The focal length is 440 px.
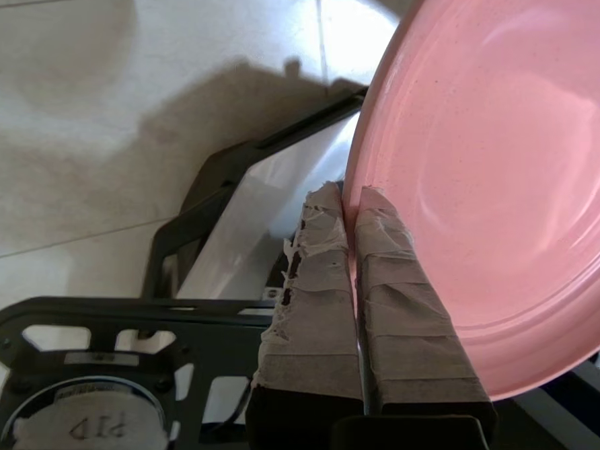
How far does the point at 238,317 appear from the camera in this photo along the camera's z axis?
29.0 cm

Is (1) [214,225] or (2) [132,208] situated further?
(2) [132,208]

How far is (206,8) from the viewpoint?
599 mm

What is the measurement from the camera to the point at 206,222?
493mm

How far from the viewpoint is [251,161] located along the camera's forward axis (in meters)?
0.47

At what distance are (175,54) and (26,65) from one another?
191 millimetres

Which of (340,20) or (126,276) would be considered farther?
(126,276)

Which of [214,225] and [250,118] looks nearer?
[214,225]

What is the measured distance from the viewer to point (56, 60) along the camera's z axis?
0.58 meters

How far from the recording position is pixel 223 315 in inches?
11.34

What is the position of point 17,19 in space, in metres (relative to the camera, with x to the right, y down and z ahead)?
(-0.355, -0.258, 0.554)

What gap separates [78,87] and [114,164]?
0.384 ft

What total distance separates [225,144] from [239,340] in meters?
0.45

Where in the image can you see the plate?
[545, 168]

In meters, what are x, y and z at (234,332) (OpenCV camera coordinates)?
(-0.043, 0.071, 0.286)

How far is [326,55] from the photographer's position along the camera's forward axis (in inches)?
26.04

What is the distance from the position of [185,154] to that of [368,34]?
1.100 ft

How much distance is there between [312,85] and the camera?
67.7 centimetres
